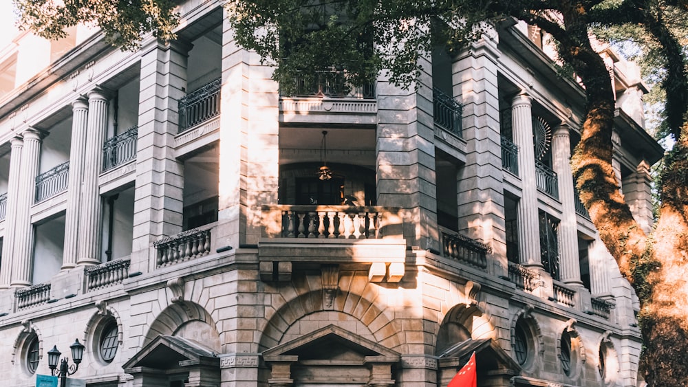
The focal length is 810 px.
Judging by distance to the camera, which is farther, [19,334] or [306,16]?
[19,334]

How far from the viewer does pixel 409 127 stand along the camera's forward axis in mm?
21016

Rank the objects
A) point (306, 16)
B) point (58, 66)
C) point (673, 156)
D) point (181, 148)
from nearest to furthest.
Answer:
1. point (673, 156)
2. point (306, 16)
3. point (181, 148)
4. point (58, 66)

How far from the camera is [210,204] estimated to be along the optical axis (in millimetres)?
26078

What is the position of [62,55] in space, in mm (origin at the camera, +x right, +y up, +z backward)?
(-10045, 4931, -28844)

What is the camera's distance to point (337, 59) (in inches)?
720

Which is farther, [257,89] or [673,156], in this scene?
[257,89]

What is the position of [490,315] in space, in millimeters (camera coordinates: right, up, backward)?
(4010, -3359, -22188)

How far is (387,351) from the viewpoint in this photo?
62.1 feet

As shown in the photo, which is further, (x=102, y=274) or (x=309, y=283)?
(x=102, y=274)

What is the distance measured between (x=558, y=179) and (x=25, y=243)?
19240mm

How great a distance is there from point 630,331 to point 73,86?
22206mm

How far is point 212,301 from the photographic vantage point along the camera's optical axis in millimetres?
19812

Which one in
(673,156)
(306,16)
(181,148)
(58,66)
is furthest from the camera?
(58,66)

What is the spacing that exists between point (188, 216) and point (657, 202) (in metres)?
25.4

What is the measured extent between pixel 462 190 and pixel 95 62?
1281 centimetres

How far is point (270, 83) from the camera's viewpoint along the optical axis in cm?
2092

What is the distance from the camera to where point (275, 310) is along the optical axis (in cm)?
1936

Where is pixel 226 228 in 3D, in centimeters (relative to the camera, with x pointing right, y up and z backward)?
(-290, -87, -2003)

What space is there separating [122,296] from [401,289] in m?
8.23

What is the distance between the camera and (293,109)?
21.0 m

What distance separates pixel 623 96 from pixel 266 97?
2165 centimetres

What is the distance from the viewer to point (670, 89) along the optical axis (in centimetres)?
1577
